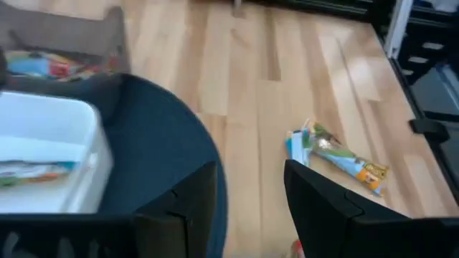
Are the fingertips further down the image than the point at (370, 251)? no
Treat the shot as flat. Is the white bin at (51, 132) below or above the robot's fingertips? above
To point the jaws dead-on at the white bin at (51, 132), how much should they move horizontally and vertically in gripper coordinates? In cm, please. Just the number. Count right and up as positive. [-20.2, -2.9]
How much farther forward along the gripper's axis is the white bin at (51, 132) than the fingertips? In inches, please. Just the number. 5.2
